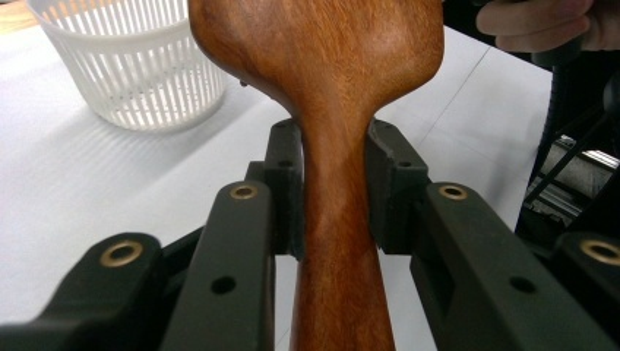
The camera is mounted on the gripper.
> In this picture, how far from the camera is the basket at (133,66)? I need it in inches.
approx. 8.5 in
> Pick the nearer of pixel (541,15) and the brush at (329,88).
the brush at (329,88)
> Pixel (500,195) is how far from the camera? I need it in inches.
approx. 11.8 in
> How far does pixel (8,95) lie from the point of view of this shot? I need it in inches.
approx. 10.6 in
